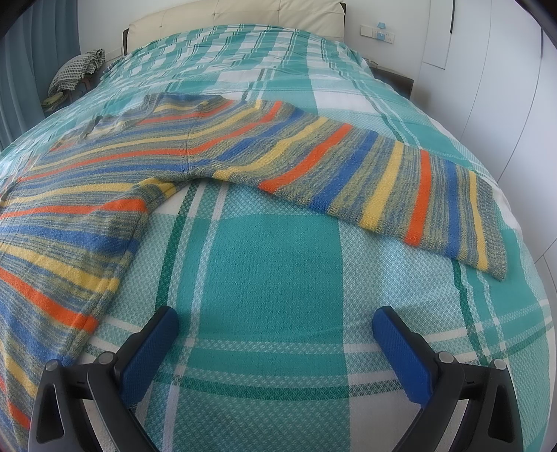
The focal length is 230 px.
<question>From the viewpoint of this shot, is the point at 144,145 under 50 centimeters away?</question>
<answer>Yes</answer>
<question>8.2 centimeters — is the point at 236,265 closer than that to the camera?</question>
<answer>No</answer>
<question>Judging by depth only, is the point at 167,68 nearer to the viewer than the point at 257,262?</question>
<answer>No</answer>
